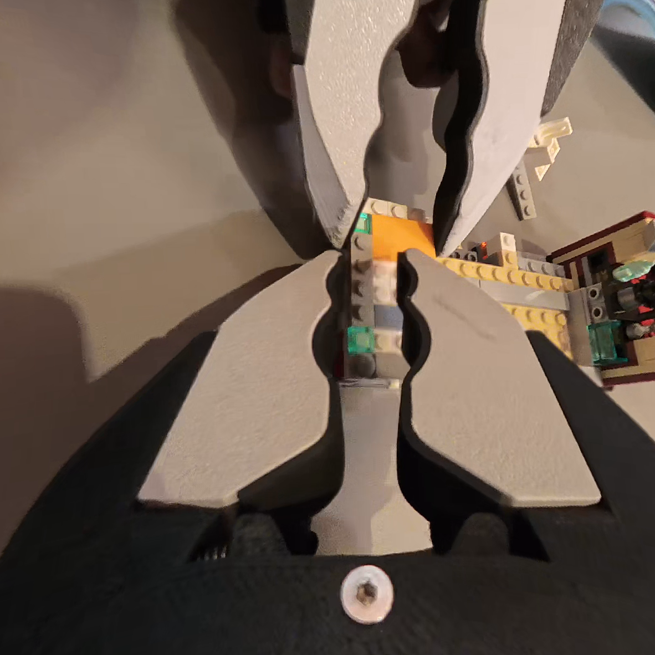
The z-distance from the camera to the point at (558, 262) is 0.197 m.
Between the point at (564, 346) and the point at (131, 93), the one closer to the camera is the point at (131, 93).
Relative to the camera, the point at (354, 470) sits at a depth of 0.159 m.
